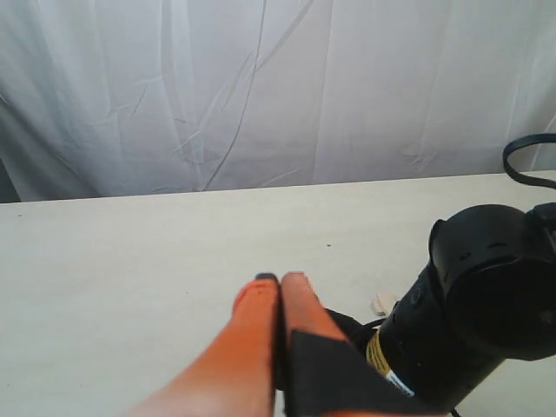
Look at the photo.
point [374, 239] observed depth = 67.3 centimeters
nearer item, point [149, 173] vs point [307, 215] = point [307, 215]
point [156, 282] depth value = 54.3 centimeters
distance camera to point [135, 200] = 72.8 centimeters
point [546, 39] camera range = 91.0 centimeters
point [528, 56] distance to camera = 92.5 centimeters
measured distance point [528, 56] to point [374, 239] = 58.6 centimeters
